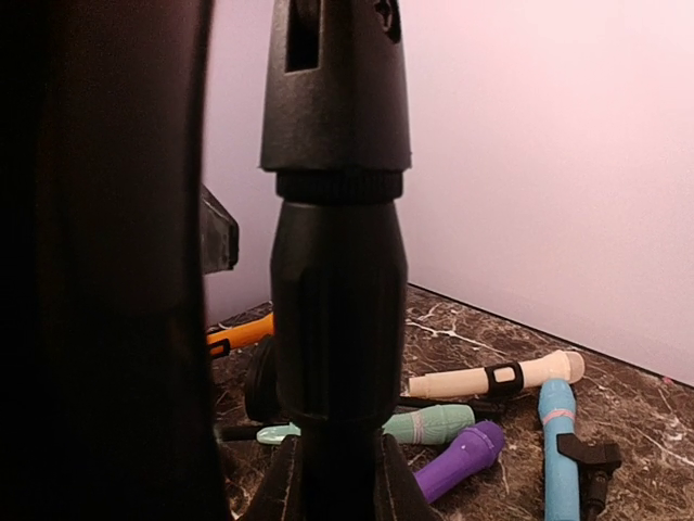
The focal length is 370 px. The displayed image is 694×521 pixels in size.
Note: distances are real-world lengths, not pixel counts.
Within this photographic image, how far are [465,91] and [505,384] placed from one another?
1.454ft

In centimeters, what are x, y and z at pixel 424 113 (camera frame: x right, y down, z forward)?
(15.7, -26.5, 61.8)

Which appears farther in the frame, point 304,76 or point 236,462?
point 236,462

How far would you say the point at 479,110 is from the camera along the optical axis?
0.527 m

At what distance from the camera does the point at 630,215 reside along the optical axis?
38.6 cm

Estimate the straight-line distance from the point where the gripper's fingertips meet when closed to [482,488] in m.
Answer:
0.313

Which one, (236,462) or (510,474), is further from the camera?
(236,462)

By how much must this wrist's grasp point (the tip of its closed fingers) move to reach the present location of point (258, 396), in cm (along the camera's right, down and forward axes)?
(-8.9, 10.1, 30.4)

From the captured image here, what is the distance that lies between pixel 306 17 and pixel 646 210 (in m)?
0.518

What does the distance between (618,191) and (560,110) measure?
0.137m

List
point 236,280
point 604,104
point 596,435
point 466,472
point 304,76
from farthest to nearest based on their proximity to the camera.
point 236,280
point 604,104
point 596,435
point 466,472
point 304,76

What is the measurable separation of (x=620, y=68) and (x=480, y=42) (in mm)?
221

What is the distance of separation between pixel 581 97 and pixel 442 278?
42.9 centimetres

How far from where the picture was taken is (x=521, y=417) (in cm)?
38.3

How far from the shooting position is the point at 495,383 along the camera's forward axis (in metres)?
0.396

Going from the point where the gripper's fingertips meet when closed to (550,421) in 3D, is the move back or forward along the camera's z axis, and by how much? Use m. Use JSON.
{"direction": "forward", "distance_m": 0.233}

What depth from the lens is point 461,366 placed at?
1.620ft

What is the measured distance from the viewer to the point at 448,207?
64.8cm

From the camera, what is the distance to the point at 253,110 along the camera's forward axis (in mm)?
709

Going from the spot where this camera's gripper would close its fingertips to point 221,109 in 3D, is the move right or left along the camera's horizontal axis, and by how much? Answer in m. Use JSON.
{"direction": "left", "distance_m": 0.227}

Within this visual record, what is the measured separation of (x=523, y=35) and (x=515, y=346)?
461 millimetres

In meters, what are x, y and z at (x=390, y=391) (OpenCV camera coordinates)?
(0.010, 0.024, 0.065)

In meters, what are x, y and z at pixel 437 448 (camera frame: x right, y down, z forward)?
(0.112, 0.208, 0.369)

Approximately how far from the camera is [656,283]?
37.5 cm

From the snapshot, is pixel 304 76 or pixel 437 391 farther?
pixel 437 391

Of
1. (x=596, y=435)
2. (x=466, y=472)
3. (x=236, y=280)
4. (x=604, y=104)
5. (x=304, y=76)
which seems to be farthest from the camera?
(x=236, y=280)

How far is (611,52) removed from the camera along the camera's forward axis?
1.084 feet
